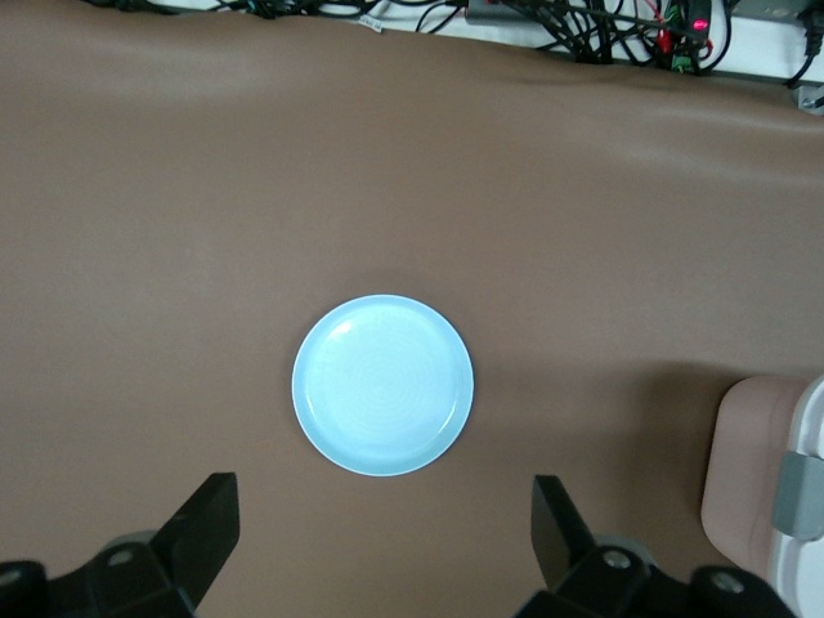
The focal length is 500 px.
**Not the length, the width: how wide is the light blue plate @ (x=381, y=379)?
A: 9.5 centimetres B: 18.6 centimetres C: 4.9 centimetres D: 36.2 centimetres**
B

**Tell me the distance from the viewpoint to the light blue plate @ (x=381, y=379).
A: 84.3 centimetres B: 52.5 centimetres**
B

